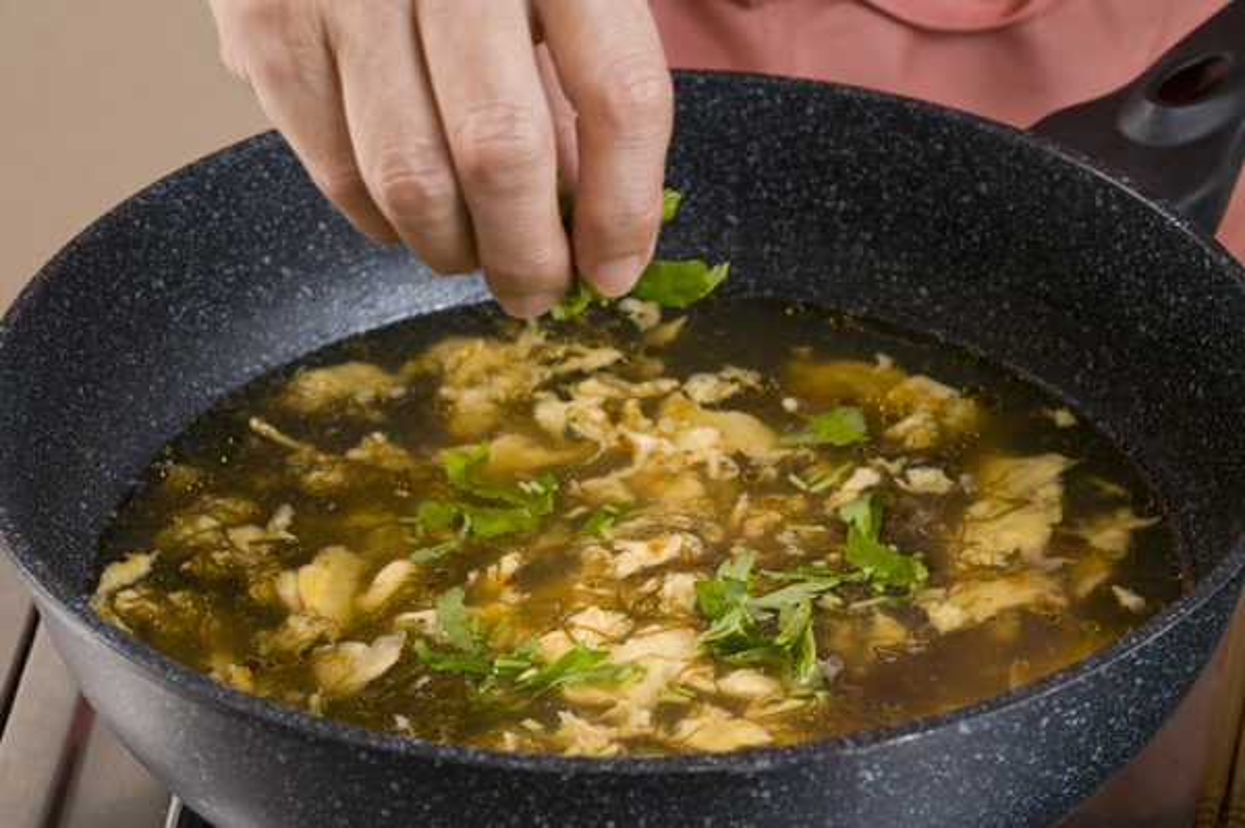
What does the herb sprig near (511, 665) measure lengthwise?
Around 0.046 metres, longest side.

